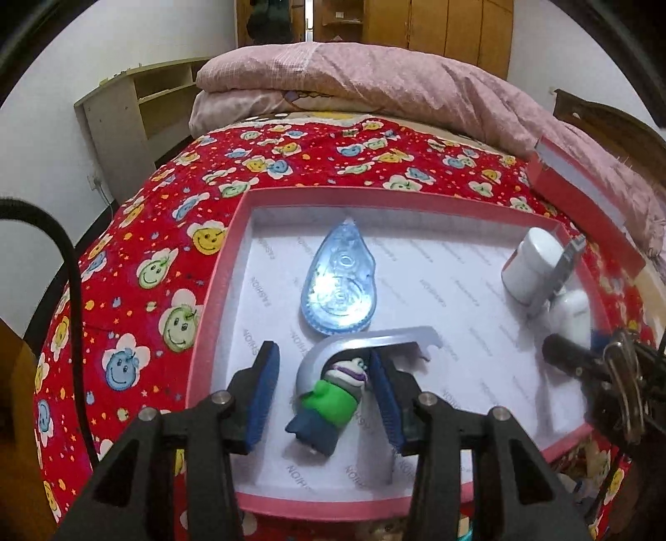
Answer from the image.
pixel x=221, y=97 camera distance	0.50 meters
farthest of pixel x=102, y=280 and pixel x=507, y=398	pixel x=102, y=280
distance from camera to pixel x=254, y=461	0.10 meters
